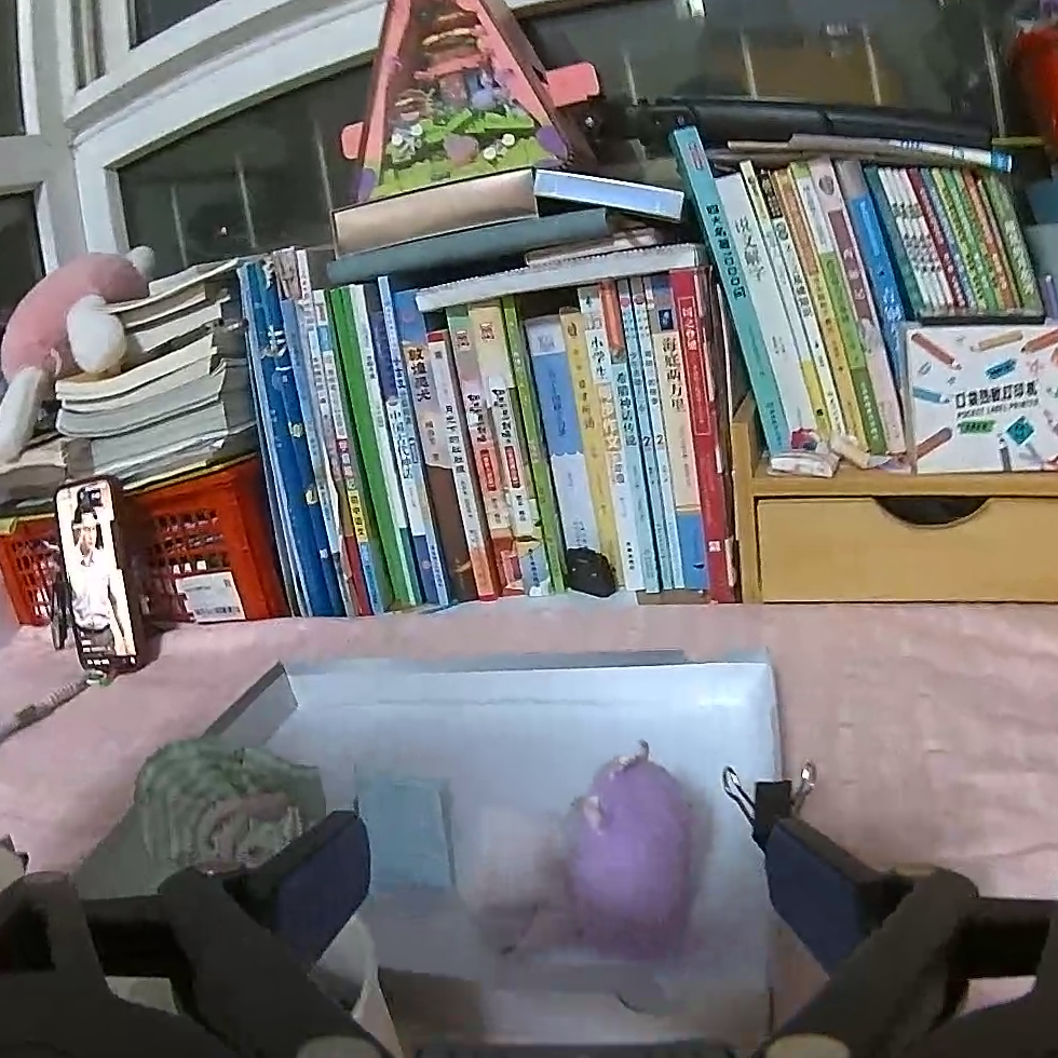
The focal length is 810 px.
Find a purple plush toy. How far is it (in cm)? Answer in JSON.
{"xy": [629, 828], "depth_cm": 26.4}
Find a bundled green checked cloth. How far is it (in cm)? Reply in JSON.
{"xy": [209, 803], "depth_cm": 31.9}
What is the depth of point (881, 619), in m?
0.497
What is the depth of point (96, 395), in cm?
57.0
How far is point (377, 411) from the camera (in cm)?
58.5
